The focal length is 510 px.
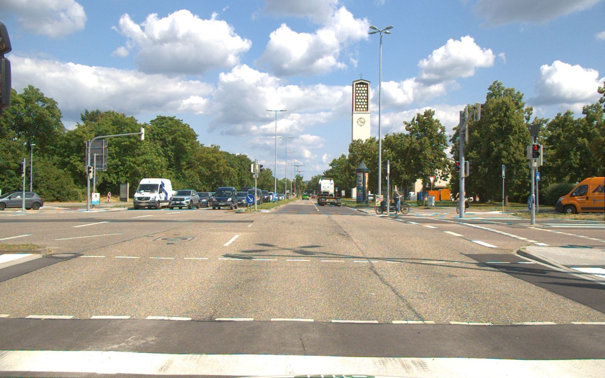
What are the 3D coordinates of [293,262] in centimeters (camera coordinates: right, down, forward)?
(-27, 144, 1008)

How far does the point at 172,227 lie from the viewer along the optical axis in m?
18.3

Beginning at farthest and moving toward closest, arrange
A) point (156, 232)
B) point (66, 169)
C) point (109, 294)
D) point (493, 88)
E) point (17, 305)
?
point (66, 169), point (493, 88), point (156, 232), point (109, 294), point (17, 305)

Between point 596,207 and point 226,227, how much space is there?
25.8 meters

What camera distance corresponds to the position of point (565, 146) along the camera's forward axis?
51.3 m

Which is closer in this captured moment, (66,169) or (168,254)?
(168,254)

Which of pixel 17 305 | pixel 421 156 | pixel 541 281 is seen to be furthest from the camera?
pixel 421 156

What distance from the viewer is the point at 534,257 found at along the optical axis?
11.0 m

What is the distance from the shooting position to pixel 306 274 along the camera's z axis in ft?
28.8

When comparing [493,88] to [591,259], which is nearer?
[591,259]

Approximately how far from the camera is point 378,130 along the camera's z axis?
41429mm

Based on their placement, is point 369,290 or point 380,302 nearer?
point 380,302

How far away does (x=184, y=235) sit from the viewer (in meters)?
15.0

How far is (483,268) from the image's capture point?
9.69 metres

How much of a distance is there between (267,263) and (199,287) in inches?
97.3

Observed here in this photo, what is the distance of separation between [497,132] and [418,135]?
8730 millimetres

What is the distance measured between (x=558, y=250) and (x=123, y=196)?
6428 cm

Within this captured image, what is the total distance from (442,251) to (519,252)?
1799 millimetres

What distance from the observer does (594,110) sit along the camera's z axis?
5010 centimetres

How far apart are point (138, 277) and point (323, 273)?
3106mm

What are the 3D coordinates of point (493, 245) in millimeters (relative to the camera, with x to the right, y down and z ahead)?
(4783, 1472, 13092)

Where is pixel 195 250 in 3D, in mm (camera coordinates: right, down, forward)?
(-2603, 1425, 11786)

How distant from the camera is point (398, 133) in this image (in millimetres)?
66539
